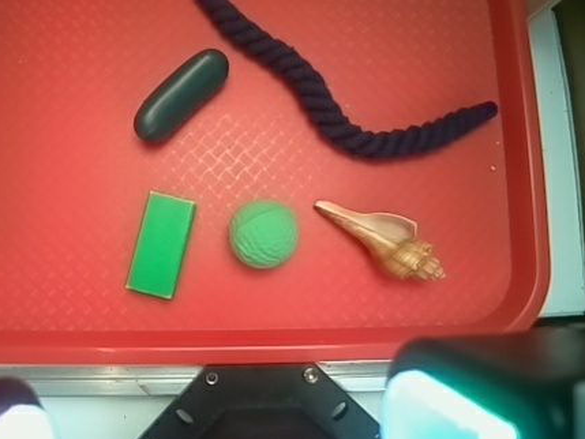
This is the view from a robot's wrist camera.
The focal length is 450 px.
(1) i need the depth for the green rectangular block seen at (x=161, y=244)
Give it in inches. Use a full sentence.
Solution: The distance from the camera to the green rectangular block seen at (x=161, y=244) is 10.5 inches.
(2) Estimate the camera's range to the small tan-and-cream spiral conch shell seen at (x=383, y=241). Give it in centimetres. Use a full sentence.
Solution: In this image, the depth of the small tan-and-cream spiral conch shell seen at (x=383, y=241) is roughly 28.2 centimetres.
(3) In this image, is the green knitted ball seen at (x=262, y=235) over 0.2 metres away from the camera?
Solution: Yes
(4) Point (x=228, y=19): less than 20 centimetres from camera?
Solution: No
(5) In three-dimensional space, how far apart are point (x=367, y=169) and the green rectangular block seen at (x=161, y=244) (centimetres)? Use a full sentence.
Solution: The green rectangular block seen at (x=161, y=244) lies at a distance from point (x=367, y=169) of about 14.2 centimetres.
